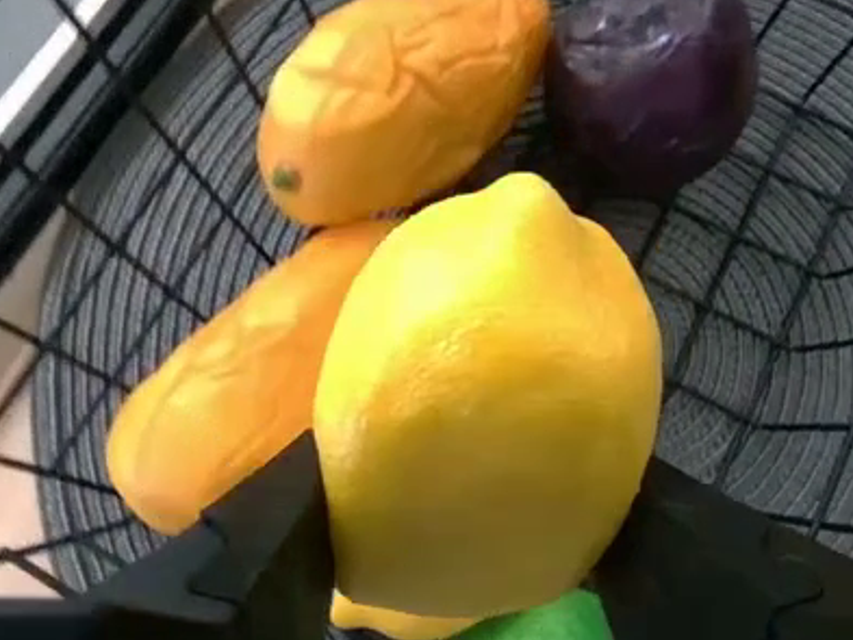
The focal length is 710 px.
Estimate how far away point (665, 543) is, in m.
0.078
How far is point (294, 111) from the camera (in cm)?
18.5
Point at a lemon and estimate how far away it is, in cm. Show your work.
Pixel: (487, 400)
Edges: (313, 423), (659, 371)
Apparent size = √((659 - 313)² + (423 - 371)²) = 350 px
Physical size ≈ 4.0 cm
Distance from the camera = focal length · physical size / apparent size = 710 · 4.0 / 350 = 8.1 cm
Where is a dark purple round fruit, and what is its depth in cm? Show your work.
Pixel: (652, 53)
Edges: (545, 81), (756, 81)
Apparent size = 756 - 545 = 211 px
Physical size ≈ 6.0 cm
Distance from the camera = focal length · physical size / apparent size = 710 · 6.0 / 211 = 20.2 cm
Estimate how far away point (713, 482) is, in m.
0.216
